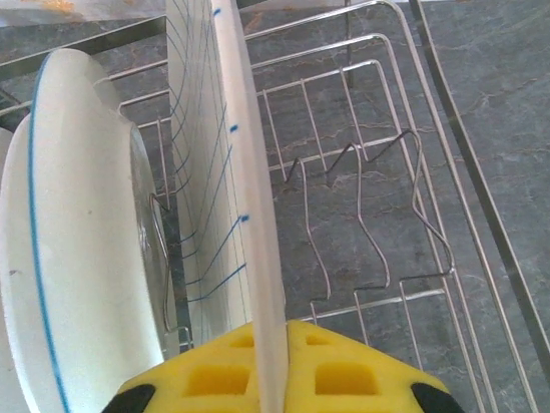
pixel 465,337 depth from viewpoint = 269 mm.
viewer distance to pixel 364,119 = 307 mm.
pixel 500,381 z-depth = 261 mm.
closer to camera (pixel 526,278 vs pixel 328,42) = Pixel 526,278.
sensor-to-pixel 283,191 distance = 310 mm.
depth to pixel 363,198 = 298 mm.
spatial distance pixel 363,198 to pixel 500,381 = 153 mm.
